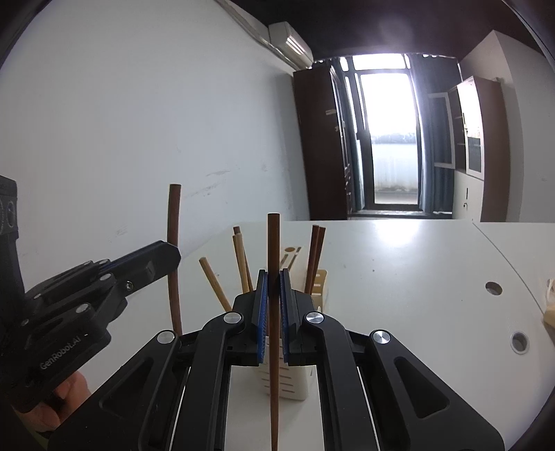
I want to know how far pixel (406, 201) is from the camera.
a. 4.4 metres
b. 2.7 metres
b.
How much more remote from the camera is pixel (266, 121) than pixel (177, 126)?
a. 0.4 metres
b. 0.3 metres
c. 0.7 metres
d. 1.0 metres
c.
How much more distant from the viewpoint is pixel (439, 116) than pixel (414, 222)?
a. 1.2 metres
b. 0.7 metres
a.
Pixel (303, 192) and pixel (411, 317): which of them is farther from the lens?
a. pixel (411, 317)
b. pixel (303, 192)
b.
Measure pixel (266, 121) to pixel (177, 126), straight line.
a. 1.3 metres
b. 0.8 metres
b.
